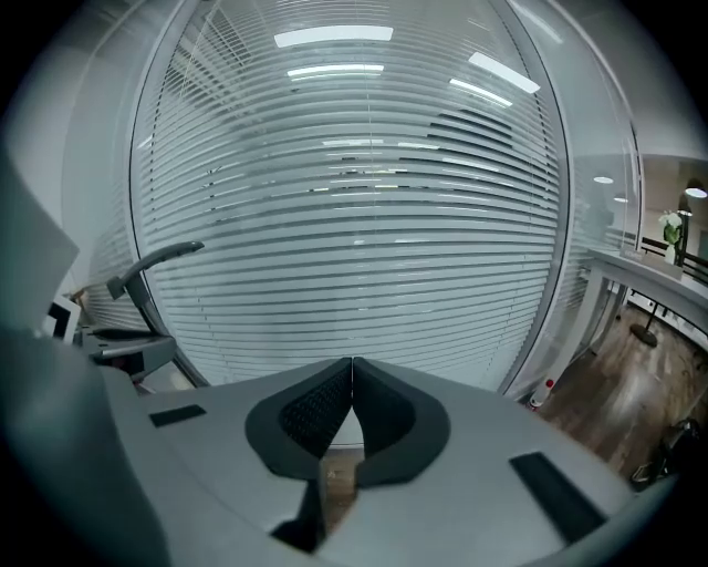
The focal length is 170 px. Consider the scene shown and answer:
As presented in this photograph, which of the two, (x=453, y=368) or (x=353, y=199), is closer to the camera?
(x=353, y=199)

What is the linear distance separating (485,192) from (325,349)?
17.49 inches

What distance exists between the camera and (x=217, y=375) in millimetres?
366

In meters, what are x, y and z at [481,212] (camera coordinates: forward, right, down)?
(0.255, 0.233, -0.126)

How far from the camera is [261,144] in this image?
201 mm

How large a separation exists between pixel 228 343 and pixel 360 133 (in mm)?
496

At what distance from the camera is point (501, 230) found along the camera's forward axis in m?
0.270

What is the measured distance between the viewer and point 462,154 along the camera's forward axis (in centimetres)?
22.1

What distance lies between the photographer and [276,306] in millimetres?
297

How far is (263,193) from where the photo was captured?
0.752 feet

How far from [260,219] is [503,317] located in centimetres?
58.9

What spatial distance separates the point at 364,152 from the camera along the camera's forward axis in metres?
0.218

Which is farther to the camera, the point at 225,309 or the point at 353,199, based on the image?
the point at 225,309

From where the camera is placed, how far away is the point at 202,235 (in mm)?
240

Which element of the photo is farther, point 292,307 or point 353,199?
point 292,307

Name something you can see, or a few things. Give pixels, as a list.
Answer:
- handle (166, 253)

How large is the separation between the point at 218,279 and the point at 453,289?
462 millimetres

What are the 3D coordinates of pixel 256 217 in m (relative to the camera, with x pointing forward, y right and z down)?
(0.241, -0.164, -0.102)
